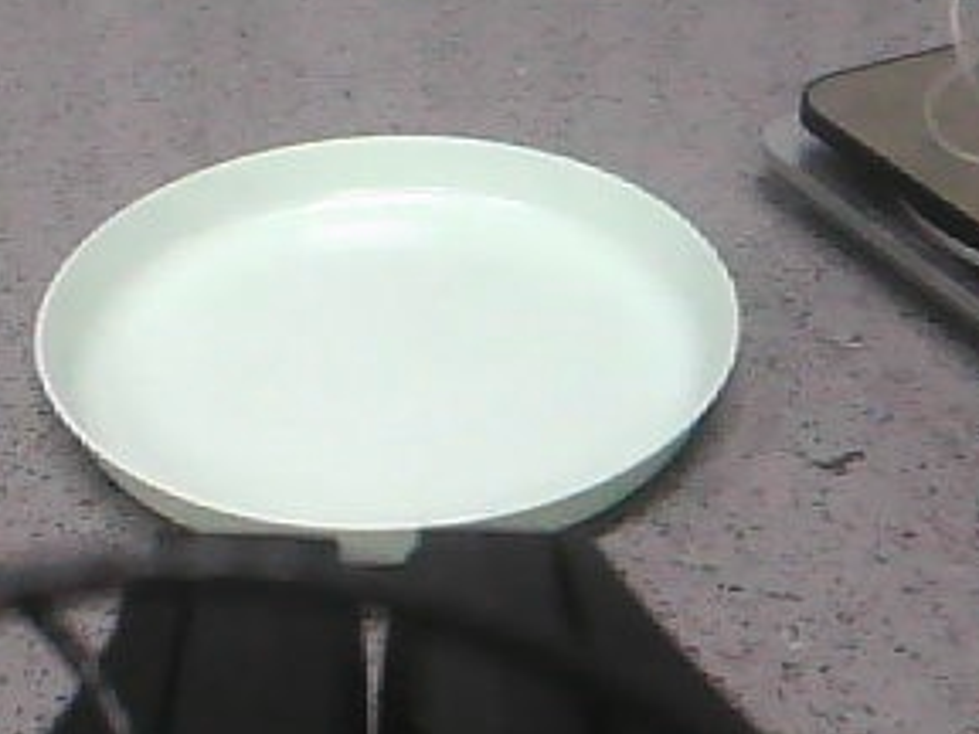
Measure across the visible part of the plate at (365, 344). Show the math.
Actual size: about 17.8 cm
Edge pixels: (53, 401), (730, 283)
Size in the image = sqrt((730 - 53)^2 + (401 - 283)^2) = 687 px
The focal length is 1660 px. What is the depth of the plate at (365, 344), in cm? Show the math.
Depth = focal length * actual size / size in the image = 1660 * 17.8 / 687 = 43.0 cm
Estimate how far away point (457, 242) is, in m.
0.495
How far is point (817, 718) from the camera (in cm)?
34.0
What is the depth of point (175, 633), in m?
0.095
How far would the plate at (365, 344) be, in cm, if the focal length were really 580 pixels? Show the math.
Depth = focal length * actual size / size in the image = 580 * 17.8 / 687 = 15.0 cm
